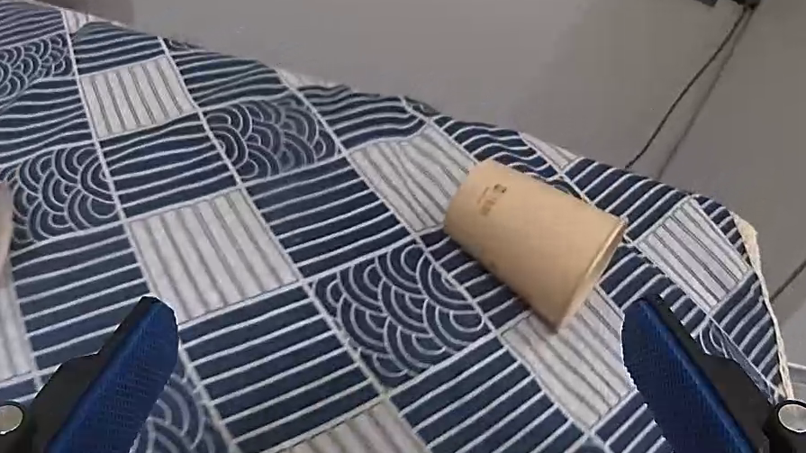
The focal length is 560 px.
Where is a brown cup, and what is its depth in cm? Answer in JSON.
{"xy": [535, 238], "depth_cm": 26.8}
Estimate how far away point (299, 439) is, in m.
0.214
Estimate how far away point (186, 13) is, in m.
1.089
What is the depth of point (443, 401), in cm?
24.2
